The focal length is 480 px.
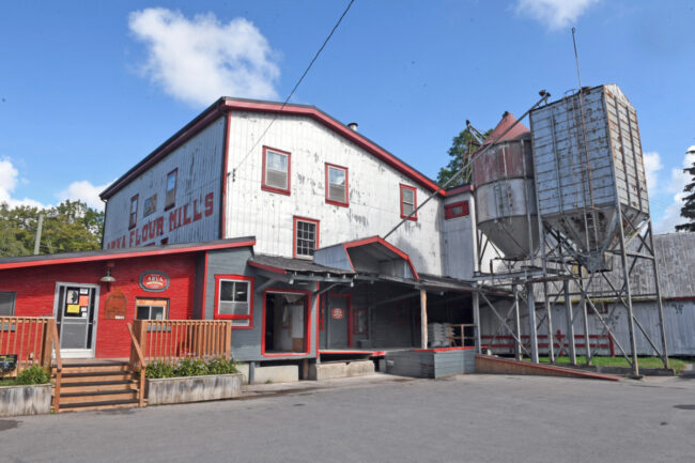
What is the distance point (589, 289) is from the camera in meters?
25.6

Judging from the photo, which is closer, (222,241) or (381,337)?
(222,241)

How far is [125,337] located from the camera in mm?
13984

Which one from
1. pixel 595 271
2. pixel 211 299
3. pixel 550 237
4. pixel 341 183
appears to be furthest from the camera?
pixel 550 237

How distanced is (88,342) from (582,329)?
21.6 m

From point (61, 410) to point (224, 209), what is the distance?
8.60m

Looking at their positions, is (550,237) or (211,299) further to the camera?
(550,237)

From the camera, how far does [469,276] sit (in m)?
24.5

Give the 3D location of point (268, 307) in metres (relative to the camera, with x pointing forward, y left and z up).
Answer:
(18.91, 3.12, -3.02)

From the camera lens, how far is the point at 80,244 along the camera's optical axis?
4616cm

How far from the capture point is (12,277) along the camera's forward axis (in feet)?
39.5

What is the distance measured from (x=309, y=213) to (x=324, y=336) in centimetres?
505

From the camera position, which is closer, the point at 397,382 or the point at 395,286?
the point at 397,382

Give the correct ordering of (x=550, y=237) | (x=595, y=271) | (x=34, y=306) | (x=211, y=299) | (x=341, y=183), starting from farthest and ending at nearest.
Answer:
(x=550, y=237), (x=341, y=183), (x=595, y=271), (x=211, y=299), (x=34, y=306)

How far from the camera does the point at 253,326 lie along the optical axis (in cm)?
1528

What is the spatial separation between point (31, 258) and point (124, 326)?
3.43m

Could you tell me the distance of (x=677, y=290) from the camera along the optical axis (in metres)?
22.6

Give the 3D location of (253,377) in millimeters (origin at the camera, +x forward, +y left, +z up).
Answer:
(14906, 2930, -4588)

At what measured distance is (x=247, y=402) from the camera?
11.1 meters

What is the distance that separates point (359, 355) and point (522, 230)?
8.38 metres

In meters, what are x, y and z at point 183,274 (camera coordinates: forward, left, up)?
(14.98, 5.16, -1.35)

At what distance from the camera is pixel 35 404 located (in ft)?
30.5

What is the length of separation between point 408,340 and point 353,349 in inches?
192
